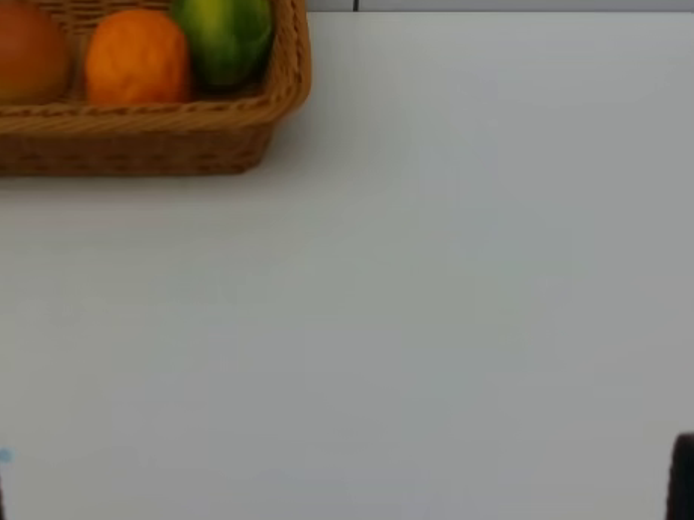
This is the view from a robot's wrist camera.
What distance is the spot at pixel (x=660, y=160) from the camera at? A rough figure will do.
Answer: 559 mm
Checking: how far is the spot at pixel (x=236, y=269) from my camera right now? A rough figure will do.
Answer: 491 mm
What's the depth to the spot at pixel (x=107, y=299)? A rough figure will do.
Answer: 474 mm
